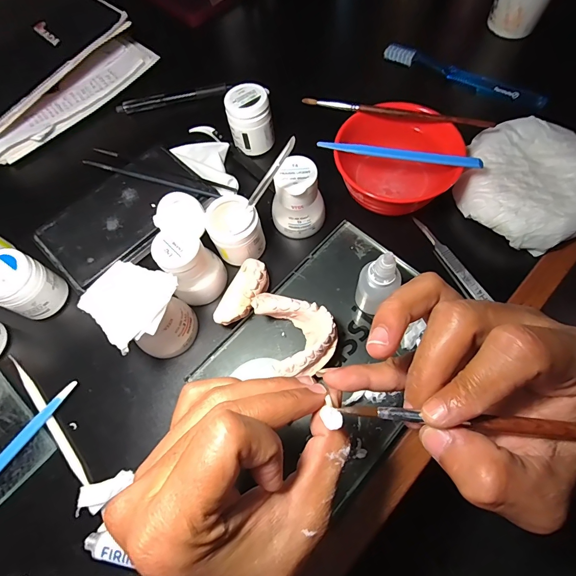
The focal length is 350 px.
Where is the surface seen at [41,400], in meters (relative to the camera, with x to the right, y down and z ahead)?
(-0.200, 0.091, 0.294)

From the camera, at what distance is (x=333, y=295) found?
30.9cm

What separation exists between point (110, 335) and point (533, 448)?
24.4 centimetres

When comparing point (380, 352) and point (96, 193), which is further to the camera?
point (96, 193)

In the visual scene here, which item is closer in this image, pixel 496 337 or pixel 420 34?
pixel 496 337

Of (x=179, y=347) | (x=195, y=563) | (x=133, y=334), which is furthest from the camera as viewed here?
(x=179, y=347)

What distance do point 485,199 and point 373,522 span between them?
0.900 feet

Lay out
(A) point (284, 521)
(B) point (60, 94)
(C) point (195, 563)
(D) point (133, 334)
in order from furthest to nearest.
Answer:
(B) point (60, 94), (D) point (133, 334), (A) point (284, 521), (C) point (195, 563)

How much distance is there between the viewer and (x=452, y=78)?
40.4 centimetres

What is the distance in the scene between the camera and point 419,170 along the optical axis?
337 millimetres

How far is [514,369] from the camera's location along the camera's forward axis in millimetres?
125

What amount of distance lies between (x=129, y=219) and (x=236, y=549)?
28.9 centimetres

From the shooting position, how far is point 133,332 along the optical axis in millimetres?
244

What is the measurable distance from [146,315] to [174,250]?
5.4cm

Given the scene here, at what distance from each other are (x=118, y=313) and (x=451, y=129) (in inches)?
12.25

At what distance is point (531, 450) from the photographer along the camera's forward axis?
5.58 inches

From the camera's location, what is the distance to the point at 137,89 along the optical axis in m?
0.556

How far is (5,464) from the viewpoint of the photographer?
0.273 m

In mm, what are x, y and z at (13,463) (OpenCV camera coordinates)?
(-207, 133, 274)

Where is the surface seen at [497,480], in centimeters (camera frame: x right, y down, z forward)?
(7.6, 6.9, 12.3)

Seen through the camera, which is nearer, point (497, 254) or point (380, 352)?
point (380, 352)

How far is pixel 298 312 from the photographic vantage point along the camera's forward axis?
0.918 feet

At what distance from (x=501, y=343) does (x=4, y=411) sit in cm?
35.4
